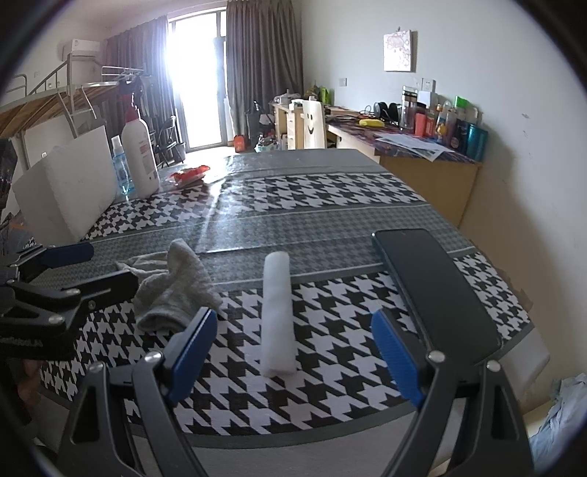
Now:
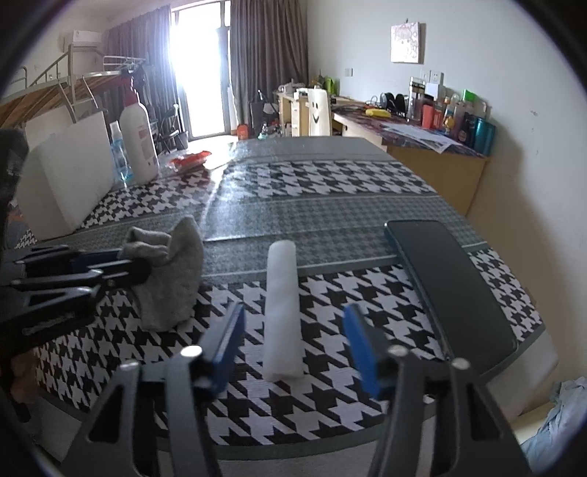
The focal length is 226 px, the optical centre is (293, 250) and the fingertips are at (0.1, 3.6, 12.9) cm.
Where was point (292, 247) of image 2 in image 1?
[286, 257]
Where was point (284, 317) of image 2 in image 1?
[279, 320]
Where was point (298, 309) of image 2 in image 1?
[291, 313]
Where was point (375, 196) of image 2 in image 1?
[365, 208]
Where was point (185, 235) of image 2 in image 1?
[179, 253]
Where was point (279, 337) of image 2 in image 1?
[274, 338]
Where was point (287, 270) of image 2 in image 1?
[281, 278]
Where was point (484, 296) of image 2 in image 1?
[469, 298]
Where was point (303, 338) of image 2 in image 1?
[296, 339]
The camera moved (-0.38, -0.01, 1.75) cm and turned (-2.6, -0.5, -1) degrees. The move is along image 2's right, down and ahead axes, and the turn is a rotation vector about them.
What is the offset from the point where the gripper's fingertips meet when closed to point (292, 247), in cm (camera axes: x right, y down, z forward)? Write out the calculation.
Same point in image 1: (286, 257)
Lens distortion: small
Corrected for the turn = (286, 257) rotated by (2.6, 0.5, 1) degrees = (288, 247)
Disparity in x = 288 - 292 = -4 px, too small to triangulate
Depth ≈ 18.0 cm
Right of the camera = (x - centre x) × depth / focal length = (292 - 293) × 18.0 / 226 = -0.1 cm
Down from the camera = (y - centre y) × depth / focal length = (247 - 250) × 18.0 / 226 = -0.2 cm
From the fingertips = (right, down, depth) - fingertips = (-0.1, -0.2, 18.0) - (0.1, 3.6, 12.9) = (-0.2, -3.8, 5.1) cm
Between the fingers? no
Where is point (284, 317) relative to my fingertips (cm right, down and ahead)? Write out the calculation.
Same point in image 1: (279, 320)
Lens distortion: small
Corrected for the turn = (279, 320) rotated by (2.6, 0.5, 1) degrees = (280, 309)
Disparity in y = 309 - 317 = -8 px, too small to triangulate
Depth ≈ 13.5 cm
Right of the camera ≈ -0.5 cm
Down from the camera ≈ 4.2 cm
From the fingertips = (right, down, depth) - fingertips = (-0.5, 4.2, 13.5) - (0.1, 3.6, 12.9) = (-0.6, 0.6, 0.6) cm
Between the fingers? yes
